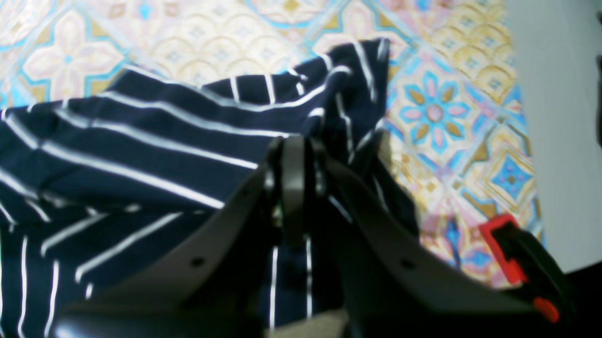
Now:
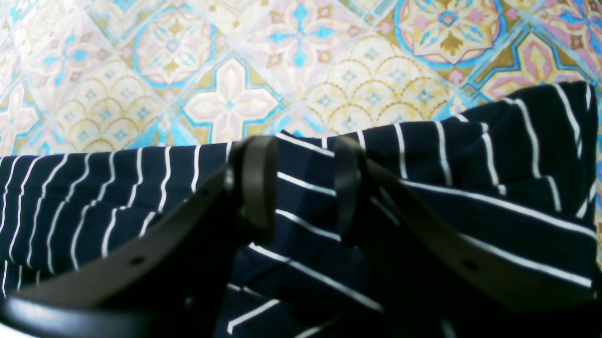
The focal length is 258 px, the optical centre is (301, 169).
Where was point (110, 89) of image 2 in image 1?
out of view
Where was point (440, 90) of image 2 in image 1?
[280, 47]
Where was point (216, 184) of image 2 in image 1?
on the gripper
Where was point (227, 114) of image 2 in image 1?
[66, 69]
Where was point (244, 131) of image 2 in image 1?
[87, 87]
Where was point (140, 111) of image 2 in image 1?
out of view
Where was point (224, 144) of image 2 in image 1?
[63, 101]
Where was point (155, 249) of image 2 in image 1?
on the gripper
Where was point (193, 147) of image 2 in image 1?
[26, 105]
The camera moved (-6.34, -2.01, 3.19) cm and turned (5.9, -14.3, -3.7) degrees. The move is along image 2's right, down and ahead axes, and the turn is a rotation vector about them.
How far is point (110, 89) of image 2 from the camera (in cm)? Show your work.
Same point in image 1: out of view, so can't triangulate
Estimated depth ≈ 24.1 cm
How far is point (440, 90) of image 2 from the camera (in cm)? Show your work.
Same point in image 1: (280, 47)
Lens distortion: small
With the camera's turn undone = (280, 47) rotated by (-5.9, 14.3, 3.7) degrees = (351, 78)
Disparity in x = 351 − 440 = -89 px
Pixels from centre = 351 − 301 = 50 px
Depth = (focal length × move right − pixels from centre × move ahead) ÷ disparity = (258 × (-6.34) − 50 × 3.19) ÷ (-89) = (-1635.72 − 159.5) ÷ (-89) = -1795.22 ÷ (-89) = 20.2 cm
